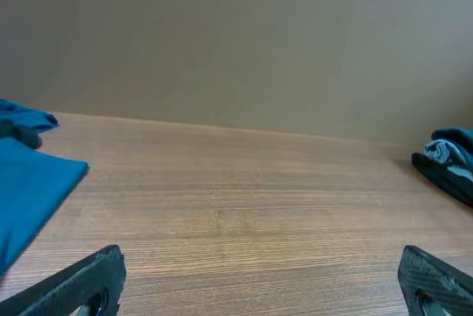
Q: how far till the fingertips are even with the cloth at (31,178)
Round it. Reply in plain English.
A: 23 cm in the pointing direction.
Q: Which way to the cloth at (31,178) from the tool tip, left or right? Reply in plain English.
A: Confirmed: left.
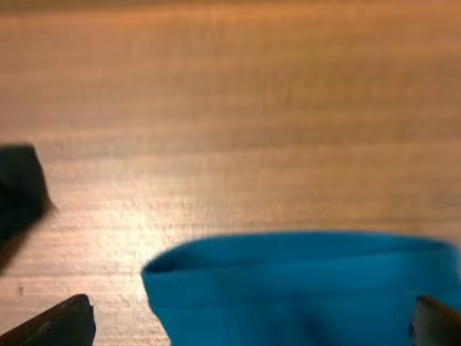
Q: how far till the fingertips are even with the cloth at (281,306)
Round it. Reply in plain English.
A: 7 cm in the pointing direction.
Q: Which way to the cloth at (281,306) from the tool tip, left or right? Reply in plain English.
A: Confirmed: right.
